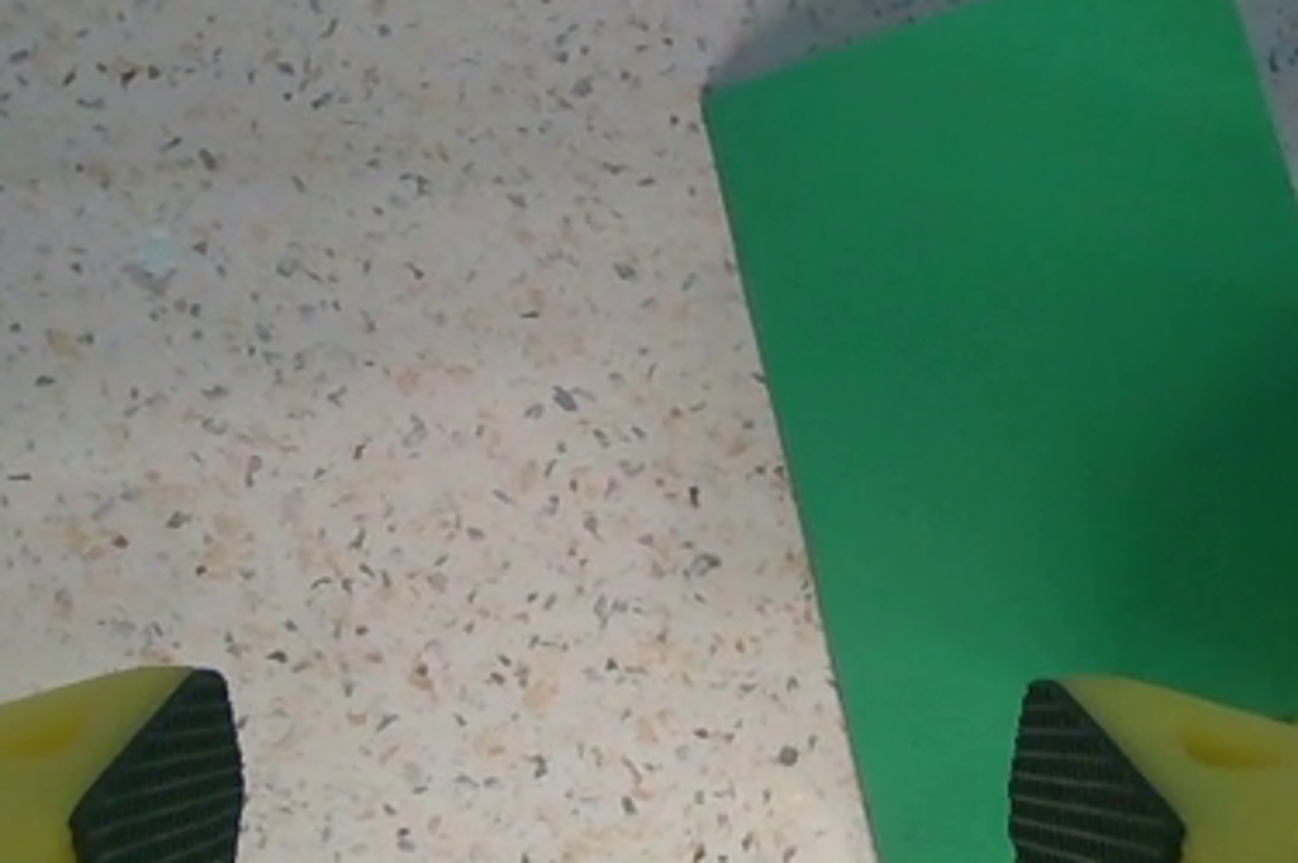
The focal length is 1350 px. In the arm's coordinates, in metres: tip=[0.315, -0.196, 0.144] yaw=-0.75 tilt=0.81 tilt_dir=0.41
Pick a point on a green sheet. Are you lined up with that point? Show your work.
Green sheet: at (1078, 450)
Spot straight below the gripper: (312, 654)
Offset right in the picture ≈ 0.112 m
Offset up in the picture ≈ 0.032 m
Picture right, in the arm's axes = (cos(yaw), sin(yaw)) = (cos(-0.75), sin(-0.75)) = (0.732, -0.682)
Picture up, in the arm's axes = (-sin(yaw), cos(yaw)) = (0.682, 0.732)
Move = offset right × picture right + offset up × picture up = 0.112 × (0.732, -0.682) + 0.032 × (0.682, 0.732) = (0.104, -0.053) m
New position = tip + move = (0.315, -0.196) + (0.104, -0.053) = (0.419, -0.249) m
Length of the move = √(0.104² + (-0.053)²) = 0.117 m
Lined up (within 0.02 m)? 0.117 ≥ 0.02, so no
